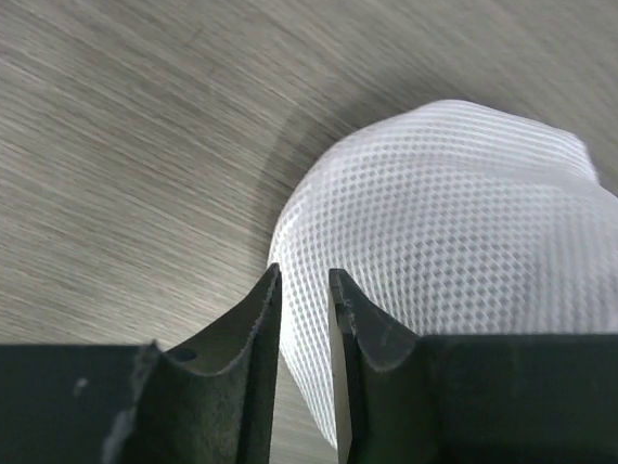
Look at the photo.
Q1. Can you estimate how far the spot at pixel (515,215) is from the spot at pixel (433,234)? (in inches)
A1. 1.4 inches

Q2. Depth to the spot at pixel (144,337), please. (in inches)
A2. 8.6 inches

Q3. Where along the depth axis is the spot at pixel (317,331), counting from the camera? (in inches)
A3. 7.0 inches

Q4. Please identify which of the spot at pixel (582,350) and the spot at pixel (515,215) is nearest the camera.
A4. the spot at pixel (582,350)

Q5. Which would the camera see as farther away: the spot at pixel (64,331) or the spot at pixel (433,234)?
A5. the spot at pixel (64,331)

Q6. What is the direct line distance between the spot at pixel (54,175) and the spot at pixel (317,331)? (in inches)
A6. 5.2 inches

